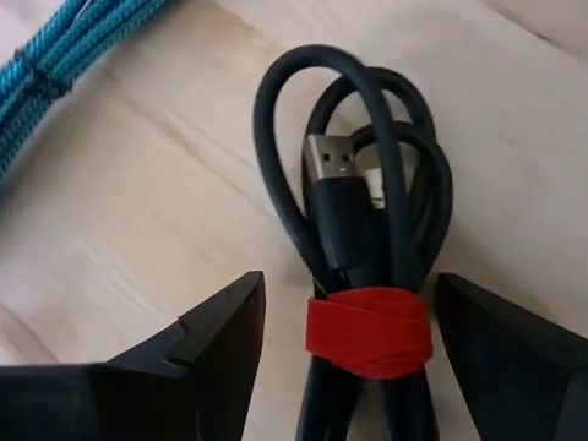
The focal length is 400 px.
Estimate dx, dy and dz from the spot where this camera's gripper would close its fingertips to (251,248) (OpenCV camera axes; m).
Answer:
(-0.031, -0.012, 0.008)

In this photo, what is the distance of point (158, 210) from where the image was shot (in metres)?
0.125

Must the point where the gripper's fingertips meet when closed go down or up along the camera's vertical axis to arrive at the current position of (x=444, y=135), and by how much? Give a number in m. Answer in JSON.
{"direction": "up", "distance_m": 0.044}

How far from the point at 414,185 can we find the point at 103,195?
0.096 m

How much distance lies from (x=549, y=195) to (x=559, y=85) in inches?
1.20

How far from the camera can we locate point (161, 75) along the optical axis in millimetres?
129

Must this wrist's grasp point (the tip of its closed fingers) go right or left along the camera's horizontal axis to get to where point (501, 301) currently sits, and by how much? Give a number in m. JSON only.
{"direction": "right", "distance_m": 0.026}

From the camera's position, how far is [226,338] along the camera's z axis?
73 mm

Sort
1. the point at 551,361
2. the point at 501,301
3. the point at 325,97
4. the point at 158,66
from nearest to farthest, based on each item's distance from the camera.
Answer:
1. the point at 551,361
2. the point at 501,301
3. the point at 325,97
4. the point at 158,66

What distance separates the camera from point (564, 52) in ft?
0.334

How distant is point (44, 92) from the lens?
12.3 centimetres

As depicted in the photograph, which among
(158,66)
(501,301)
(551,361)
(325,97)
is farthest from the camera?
(158,66)

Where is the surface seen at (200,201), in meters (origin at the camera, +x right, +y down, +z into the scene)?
(-0.028, -0.006, 0.122)

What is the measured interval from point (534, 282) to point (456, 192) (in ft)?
0.101

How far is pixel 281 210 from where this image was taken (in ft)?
0.320

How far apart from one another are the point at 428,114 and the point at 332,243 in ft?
0.148

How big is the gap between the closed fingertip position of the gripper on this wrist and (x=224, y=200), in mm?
48

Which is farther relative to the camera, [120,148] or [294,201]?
[120,148]

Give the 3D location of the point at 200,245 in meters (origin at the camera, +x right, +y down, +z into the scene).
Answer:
(-0.028, 0.007, 0.120)

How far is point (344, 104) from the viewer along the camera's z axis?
11.4 centimetres

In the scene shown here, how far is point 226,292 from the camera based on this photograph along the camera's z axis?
0.091 metres

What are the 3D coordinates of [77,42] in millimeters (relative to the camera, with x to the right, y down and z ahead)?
(-64, -53, 122)

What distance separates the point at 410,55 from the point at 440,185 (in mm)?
41

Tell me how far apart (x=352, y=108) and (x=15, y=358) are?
0.425 ft

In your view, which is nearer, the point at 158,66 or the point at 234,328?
the point at 234,328

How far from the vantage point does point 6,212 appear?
137 mm
